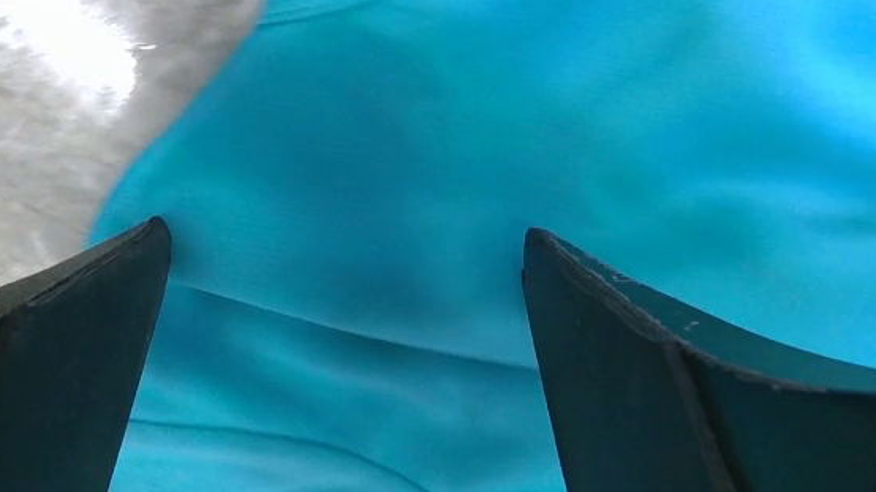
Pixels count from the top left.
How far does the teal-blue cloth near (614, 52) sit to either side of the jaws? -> For the teal-blue cloth near (614, 52): 0.07m right.
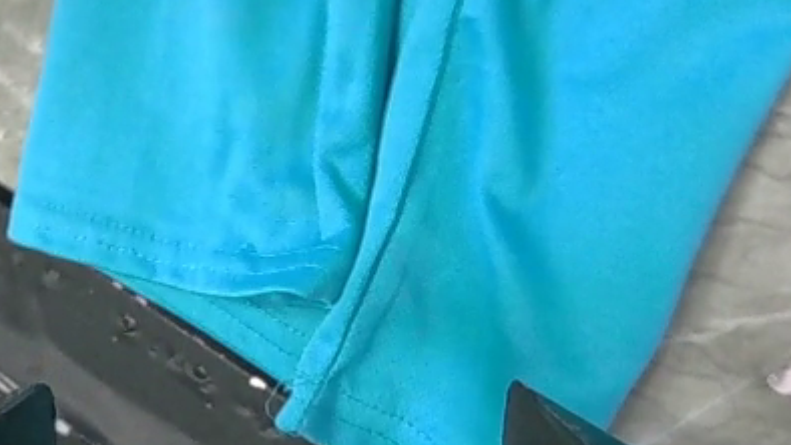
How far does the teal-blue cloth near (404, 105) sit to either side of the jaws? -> For the teal-blue cloth near (404, 105): 0.03m right.
